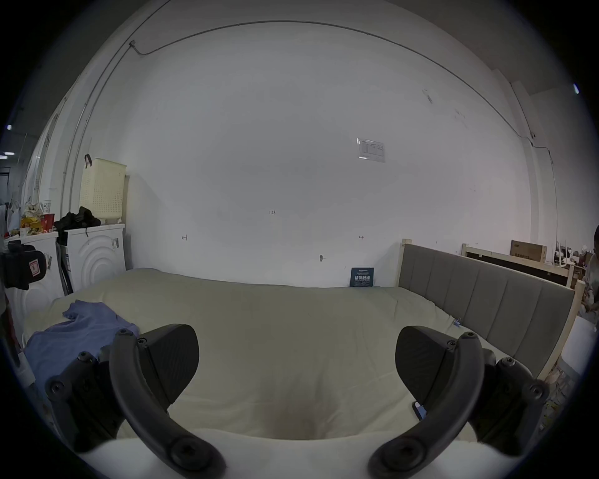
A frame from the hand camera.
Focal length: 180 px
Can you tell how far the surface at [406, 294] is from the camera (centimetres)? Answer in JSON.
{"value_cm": 91.6}
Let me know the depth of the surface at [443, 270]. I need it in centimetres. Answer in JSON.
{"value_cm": 69.2}
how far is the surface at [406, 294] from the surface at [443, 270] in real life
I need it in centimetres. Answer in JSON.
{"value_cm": 29.5}
